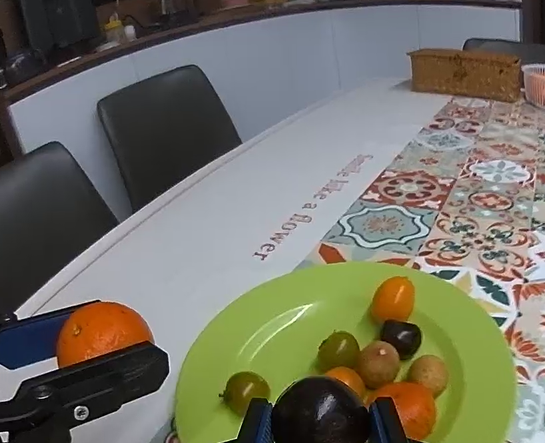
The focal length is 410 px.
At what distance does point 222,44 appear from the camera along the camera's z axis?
132.3 cm

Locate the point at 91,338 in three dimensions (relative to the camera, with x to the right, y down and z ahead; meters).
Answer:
(-0.067, 0.039, 0.135)

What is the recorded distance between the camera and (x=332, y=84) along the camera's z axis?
76.35 inches

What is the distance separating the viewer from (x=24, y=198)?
0.759 metres

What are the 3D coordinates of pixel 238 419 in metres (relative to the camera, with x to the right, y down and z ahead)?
(-0.023, 0.122, 0.236)

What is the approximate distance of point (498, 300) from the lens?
0.288m

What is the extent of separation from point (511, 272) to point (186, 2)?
5.430 feet

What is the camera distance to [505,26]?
144.6 cm

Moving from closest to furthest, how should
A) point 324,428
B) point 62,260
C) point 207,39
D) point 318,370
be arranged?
point 324,428
point 318,370
point 62,260
point 207,39

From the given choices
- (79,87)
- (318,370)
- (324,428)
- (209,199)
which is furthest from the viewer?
(79,87)

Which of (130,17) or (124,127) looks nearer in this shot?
(124,127)

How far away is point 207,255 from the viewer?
436 mm

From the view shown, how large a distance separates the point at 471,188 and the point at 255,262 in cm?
27.4

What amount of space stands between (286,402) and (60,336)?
91 mm

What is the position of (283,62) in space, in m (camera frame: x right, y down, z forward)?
(0.030, -0.653, 1.593)

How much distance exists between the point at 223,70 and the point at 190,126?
332 mm

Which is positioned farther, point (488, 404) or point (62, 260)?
point (62, 260)

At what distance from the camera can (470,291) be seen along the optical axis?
30.5 centimetres

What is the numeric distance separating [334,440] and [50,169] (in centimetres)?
88.3

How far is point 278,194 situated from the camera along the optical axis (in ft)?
1.734

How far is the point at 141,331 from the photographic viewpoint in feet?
0.477

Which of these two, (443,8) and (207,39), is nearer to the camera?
(207,39)

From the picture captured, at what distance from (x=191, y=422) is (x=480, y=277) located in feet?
0.846
